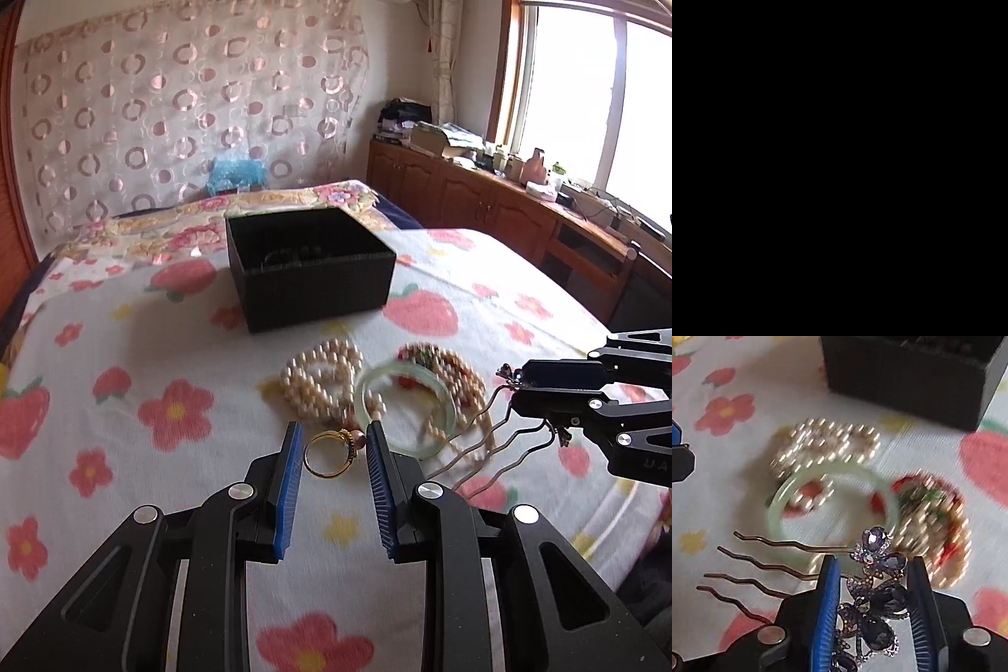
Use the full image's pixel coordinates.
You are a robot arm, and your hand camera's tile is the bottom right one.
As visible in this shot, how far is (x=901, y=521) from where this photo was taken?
0.190 metres

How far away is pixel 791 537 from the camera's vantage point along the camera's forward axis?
0.200 metres

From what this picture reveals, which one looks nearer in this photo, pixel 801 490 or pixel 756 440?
pixel 801 490

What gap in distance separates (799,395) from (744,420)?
0.165 ft

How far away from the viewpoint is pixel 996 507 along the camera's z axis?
197 millimetres

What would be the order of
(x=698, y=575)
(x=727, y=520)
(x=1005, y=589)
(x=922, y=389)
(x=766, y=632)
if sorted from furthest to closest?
(x=922, y=389) → (x=727, y=520) → (x=698, y=575) → (x=1005, y=589) → (x=766, y=632)

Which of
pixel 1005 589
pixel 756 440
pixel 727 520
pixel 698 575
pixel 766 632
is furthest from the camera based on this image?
pixel 756 440

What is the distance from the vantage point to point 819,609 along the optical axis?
0.304 ft

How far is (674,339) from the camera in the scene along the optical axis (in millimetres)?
565

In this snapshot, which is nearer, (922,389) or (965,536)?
(965,536)

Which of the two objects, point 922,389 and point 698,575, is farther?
point 922,389

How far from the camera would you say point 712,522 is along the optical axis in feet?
0.695

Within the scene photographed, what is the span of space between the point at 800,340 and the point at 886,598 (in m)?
0.322

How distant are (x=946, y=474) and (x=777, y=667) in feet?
0.565

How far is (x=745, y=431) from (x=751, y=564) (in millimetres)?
117

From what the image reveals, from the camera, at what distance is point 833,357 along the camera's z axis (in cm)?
25.4

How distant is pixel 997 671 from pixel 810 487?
16.9 cm

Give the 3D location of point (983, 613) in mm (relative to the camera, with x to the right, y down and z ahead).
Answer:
(69, 54, 159)

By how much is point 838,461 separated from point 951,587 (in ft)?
0.323

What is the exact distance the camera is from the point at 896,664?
0.150 meters

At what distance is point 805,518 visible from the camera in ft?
0.678

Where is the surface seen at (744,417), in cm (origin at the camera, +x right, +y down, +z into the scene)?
(-7.8, -6.8, 27.6)

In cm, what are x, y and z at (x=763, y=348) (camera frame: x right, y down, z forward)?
(-8.5, -16.5, 35.3)
